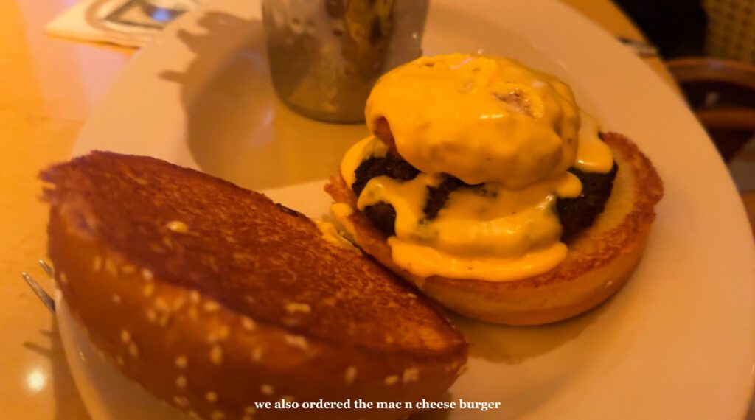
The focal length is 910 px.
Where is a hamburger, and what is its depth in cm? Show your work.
Position in the image: (495, 191)
Opposite edges: (364, 139), (642, 250)
Size in the image = √((642 - 364)² + (250 - 139)²) = 299 px
Physical size ≈ 10.1 cm
Distance from the camera = focal length · physical size / size in the image = 910 · 10.1 / 299 = 30.7 cm
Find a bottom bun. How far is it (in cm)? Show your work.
Position in the image: (559, 284)
Opposite edges: (380, 261), (649, 230)
Size in the image = √((649 - 380)² + (261 - 230)²) = 271 px
Physical size ≈ 9.2 cm
Distance from the camera = focal length · physical size / size in the image = 910 · 9.2 / 271 = 30.9 cm
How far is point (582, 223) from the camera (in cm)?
31.2
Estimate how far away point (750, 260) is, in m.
0.317
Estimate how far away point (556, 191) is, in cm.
30.9
